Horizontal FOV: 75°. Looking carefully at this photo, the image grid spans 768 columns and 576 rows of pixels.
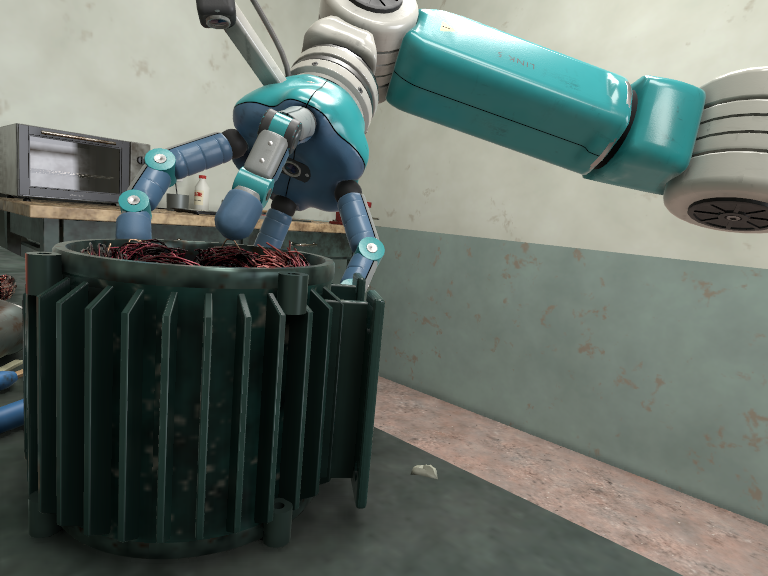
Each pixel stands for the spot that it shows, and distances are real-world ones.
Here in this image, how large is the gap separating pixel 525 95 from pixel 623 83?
0.249 ft

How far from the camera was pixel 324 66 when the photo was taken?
291mm

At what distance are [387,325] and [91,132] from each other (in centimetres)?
176.5

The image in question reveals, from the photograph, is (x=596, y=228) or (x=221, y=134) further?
(x=596, y=228)

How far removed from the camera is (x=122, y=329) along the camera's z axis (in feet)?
0.447

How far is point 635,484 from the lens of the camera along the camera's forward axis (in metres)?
1.986

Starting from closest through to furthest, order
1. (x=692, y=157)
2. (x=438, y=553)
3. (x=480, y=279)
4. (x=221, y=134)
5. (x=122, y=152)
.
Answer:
(x=438, y=553)
(x=221, y=134)
(x=692, y=157)
(x=122, y=152)
(x=480, y=279)

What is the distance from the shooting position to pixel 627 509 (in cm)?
179.8

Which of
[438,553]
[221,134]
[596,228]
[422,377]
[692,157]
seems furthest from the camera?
[422,377]

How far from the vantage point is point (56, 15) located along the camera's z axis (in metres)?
1.994

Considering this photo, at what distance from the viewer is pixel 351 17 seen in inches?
12.45

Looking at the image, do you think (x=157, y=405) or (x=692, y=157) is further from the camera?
(x=692, y=157)

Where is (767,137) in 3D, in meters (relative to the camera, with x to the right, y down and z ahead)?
(0.242, -0.095, 0.315)

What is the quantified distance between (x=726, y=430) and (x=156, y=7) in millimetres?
2941

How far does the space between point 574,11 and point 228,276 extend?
2489mm

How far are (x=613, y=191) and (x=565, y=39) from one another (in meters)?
0.712

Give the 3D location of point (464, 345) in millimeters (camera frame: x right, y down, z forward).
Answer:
(421, 301, 2611)

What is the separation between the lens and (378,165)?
2.968m

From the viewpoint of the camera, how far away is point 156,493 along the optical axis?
0.152m

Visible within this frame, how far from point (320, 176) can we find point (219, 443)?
17.1 cm

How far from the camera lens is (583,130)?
1.150ft

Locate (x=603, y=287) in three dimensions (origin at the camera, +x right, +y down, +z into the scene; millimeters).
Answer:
(932, -2, 2122)

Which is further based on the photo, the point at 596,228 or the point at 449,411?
the point at 449,411
